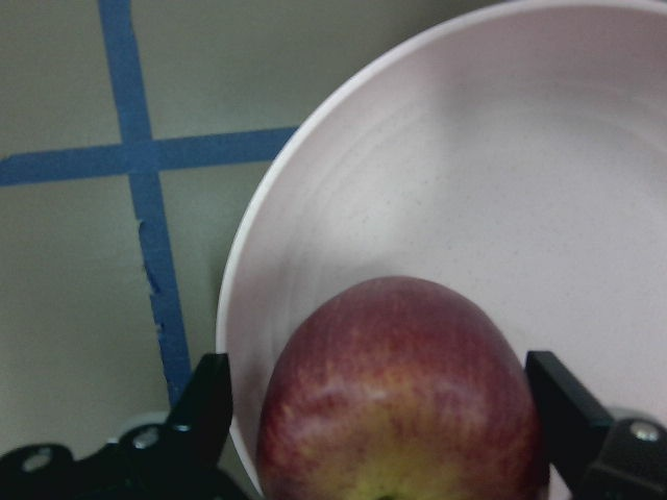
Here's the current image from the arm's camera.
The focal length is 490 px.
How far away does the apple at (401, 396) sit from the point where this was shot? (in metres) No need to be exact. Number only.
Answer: 0.11
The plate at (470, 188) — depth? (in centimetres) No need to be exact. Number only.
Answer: 16
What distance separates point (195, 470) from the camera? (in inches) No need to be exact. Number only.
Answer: 4
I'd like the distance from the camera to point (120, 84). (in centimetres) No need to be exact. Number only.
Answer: 15
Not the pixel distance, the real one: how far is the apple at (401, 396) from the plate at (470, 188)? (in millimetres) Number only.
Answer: 76
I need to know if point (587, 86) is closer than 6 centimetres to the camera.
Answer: Nope.
